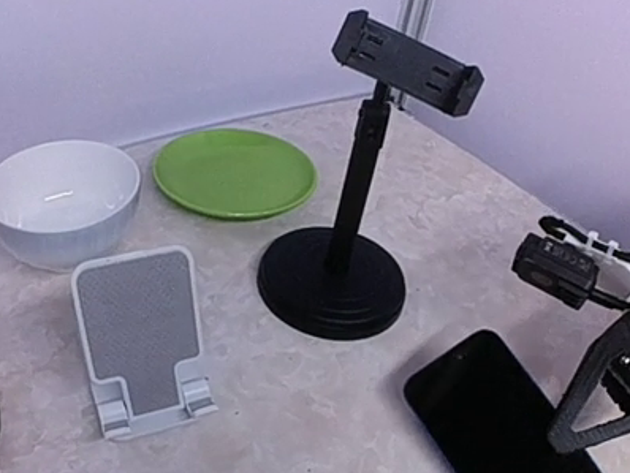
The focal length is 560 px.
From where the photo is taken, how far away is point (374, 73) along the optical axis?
10.76 inches

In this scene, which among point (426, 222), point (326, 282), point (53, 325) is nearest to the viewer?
point (53, 325)

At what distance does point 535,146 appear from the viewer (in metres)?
0.674

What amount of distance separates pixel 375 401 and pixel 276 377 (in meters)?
0.066

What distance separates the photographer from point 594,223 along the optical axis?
2.084 feet

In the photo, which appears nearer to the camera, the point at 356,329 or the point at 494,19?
the point at 356,329

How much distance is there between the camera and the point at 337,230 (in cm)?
39.3

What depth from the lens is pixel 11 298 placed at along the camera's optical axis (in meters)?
0.359

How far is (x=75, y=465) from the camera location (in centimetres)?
27.2

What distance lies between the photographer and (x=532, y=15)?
617mm

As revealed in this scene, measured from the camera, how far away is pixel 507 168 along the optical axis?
71.6 centimetres

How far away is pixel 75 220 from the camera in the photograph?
40.8 cm

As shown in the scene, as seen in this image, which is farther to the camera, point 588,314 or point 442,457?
point 588,314

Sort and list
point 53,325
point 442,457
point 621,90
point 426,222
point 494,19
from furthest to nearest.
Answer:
point 494,19 → point 621,90 → point 426,222 → point 53,325 → point 442,457

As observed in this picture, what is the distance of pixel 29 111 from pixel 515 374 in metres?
0.474

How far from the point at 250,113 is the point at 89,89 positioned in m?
0.213

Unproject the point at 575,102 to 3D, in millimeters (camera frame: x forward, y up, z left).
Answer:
(611, 166, -310)

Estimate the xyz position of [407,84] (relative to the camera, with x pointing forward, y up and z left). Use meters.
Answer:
(0.275, 0.078, -0.046)

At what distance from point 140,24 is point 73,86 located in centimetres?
8.7

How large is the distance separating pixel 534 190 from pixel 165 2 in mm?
500

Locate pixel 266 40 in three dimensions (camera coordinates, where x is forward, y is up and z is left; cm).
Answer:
(61.5, 22.5, 5.5)

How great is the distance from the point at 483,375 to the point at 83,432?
0.852 ft

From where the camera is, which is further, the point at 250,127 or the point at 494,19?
the point at 494,19
